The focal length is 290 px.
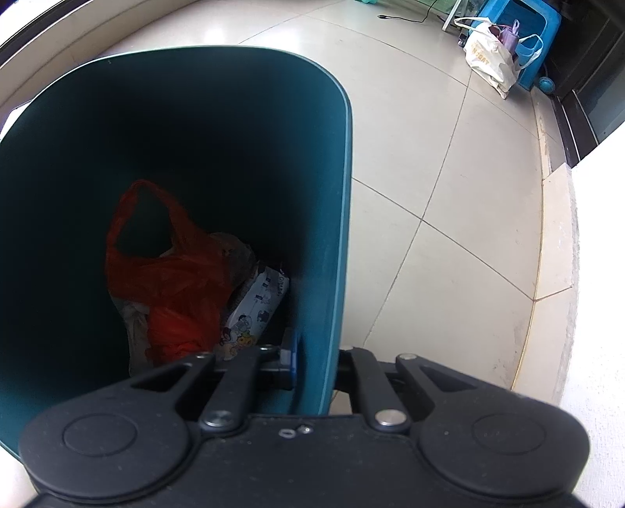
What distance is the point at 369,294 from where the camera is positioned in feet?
1.294

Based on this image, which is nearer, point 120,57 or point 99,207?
point 120,57

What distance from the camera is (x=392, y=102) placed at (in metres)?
0.550

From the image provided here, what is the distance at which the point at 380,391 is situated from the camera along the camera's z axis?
68 millimetres

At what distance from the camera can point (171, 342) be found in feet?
0.889

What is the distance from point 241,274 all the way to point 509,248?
484mm

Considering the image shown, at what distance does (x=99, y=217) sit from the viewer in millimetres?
208

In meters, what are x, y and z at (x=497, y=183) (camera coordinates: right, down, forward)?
(0.422, -0.182, 0.510)

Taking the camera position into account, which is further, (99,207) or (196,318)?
(196,318)

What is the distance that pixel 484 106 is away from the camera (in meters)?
0.618

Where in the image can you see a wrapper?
(254,308)

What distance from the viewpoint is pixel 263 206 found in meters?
0.240

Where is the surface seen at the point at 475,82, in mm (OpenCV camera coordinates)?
(549, -586, 667)

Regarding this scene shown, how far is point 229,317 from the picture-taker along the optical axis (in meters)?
0.295

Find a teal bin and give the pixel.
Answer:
(335, 234)

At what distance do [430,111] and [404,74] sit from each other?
15.5cm

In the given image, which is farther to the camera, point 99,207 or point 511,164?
point 511,164

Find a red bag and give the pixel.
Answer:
[171, 281]

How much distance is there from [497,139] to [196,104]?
0.730 meters

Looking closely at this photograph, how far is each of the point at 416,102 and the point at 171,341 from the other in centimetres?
67.6
